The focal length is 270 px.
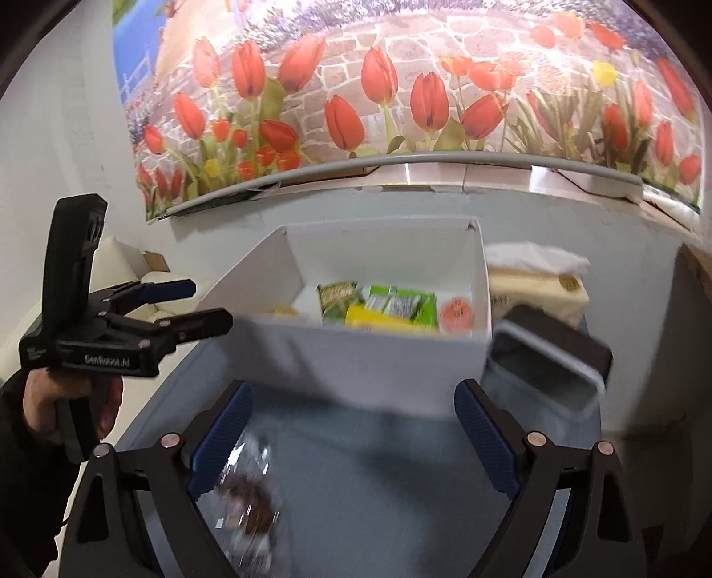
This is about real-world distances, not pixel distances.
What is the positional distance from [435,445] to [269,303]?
0.954 ft

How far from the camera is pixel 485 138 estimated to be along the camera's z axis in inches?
12.61

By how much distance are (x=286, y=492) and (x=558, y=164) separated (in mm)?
557

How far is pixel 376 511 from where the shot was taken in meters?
0.18

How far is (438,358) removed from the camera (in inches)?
7.31

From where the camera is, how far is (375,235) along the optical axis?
14.35 inches

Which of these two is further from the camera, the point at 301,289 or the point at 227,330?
the point at 301,289

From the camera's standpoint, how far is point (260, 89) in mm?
359

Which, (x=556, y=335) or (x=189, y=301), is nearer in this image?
(x=556, y=335)

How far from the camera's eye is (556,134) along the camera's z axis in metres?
0.26

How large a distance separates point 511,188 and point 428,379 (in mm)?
345

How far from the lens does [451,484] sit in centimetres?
19.0

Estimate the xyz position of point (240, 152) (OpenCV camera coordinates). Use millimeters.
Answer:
(-227, -318, 464)

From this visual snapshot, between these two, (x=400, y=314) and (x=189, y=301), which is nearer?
(x=400, y=314)

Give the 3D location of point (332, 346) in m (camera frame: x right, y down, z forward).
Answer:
(-0.015, 0.031, 0.216)

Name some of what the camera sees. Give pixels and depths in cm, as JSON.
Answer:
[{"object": "dark lid", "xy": [548, 369], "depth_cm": 21.1}, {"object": "tissue box", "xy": [534, 285], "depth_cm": 24.7}]

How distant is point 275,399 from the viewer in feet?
0.99

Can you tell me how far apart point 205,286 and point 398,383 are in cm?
83.8
